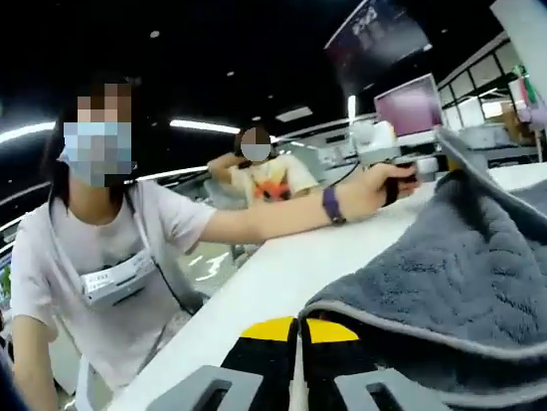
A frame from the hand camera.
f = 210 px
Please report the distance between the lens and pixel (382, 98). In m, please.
0.792 metres or so.

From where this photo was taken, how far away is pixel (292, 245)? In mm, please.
Depth: 341 millimetres.

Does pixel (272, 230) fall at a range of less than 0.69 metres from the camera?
yep

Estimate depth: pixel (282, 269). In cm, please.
That's 26.2 centimetres.

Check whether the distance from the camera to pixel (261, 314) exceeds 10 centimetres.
yep

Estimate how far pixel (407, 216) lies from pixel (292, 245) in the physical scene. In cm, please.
19.4 centimetres

